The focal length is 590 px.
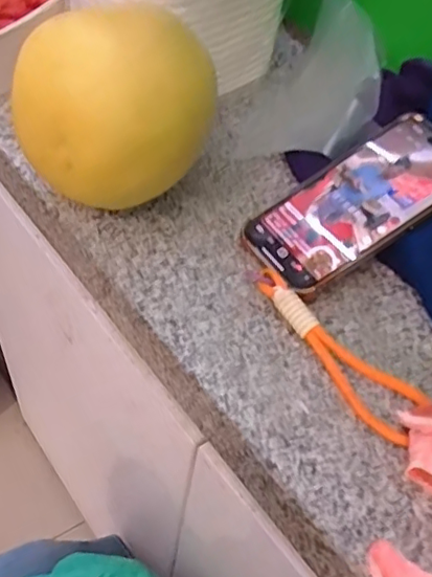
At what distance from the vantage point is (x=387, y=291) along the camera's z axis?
1.384ft

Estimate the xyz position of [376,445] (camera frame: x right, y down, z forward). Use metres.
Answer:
(0.089, 0.091, 0.340)

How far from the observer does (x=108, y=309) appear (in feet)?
1.412

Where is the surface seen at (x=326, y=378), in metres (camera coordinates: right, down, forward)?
(0.066, 0.057, 0.369)

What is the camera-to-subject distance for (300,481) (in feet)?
1.049

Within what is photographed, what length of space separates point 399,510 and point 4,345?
2.681 feet

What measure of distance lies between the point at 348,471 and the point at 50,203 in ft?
0.930

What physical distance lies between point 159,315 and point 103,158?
104 millimetres

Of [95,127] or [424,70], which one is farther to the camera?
[424,70]

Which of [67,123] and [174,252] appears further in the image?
[174,252]

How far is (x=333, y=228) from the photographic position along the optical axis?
420mm

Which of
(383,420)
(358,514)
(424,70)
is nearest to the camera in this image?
(358,514)

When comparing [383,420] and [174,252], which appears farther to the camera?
[174,252]

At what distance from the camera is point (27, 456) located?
3.650 feet

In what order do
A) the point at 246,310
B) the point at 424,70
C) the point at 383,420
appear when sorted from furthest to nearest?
the point at 424,70 → the point at 246,310 → the point at 383,420

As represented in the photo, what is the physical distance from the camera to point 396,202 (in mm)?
420

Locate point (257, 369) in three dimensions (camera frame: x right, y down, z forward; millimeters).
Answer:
(25, 52, 368)

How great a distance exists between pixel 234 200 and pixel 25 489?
0.866m

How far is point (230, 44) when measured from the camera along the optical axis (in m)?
0.519

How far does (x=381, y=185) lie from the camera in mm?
431

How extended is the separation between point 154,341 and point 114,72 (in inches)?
6.25

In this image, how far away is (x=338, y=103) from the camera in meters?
0.466
